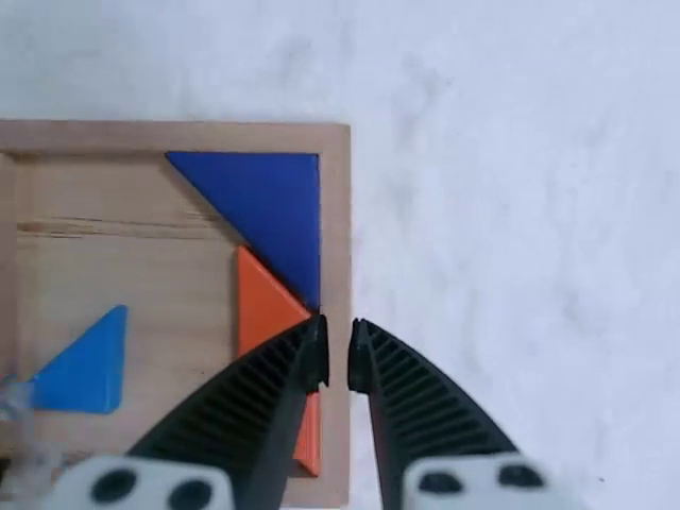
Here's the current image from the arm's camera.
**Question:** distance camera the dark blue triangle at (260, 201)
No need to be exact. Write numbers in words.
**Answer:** six inches

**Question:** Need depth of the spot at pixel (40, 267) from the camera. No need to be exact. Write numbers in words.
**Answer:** six inches

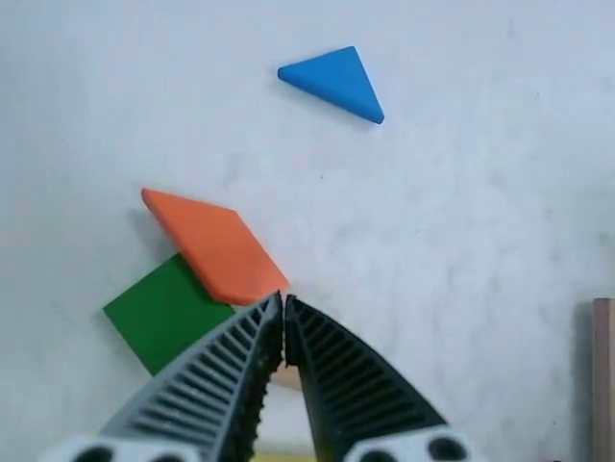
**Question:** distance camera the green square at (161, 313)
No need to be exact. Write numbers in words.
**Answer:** six inches

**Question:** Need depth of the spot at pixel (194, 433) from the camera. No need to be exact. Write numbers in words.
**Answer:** three inches

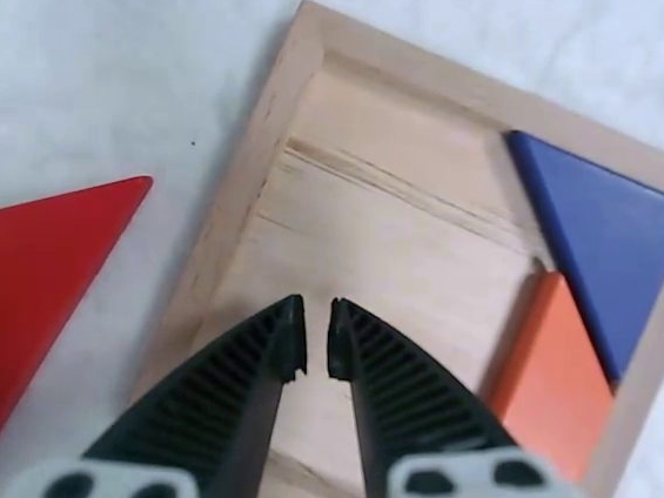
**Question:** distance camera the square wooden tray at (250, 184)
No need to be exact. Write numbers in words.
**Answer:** five inches

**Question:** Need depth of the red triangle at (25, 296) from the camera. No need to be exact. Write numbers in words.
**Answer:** five inches

